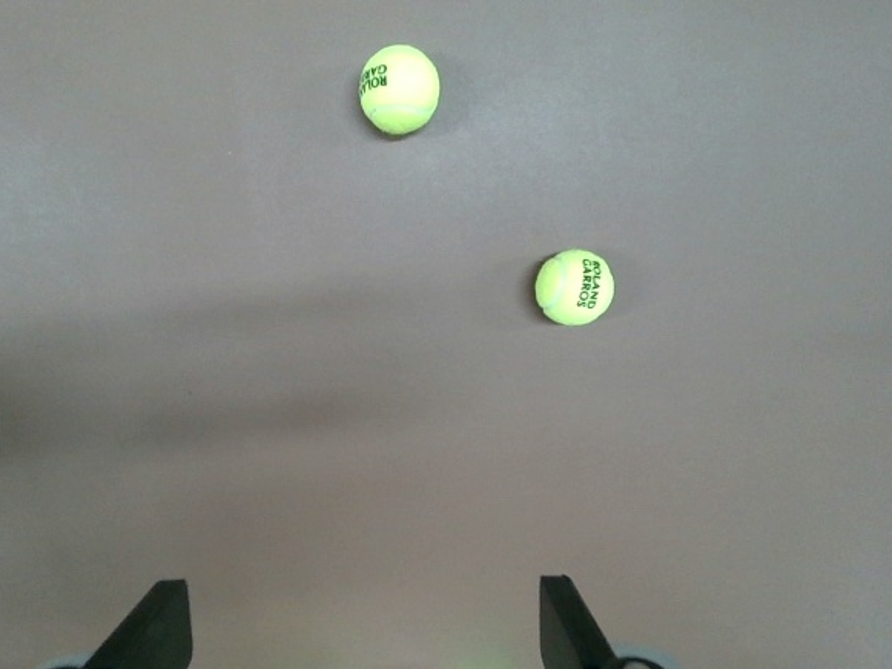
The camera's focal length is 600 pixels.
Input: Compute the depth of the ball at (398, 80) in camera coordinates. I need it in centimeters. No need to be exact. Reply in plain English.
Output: The depth is 47 centimeters.
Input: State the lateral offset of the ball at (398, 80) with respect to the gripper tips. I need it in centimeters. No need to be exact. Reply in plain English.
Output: Roughly 1 centimeter right.
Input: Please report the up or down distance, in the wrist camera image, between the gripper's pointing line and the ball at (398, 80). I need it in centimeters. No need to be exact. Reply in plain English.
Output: Looks like 25 centimeters up.
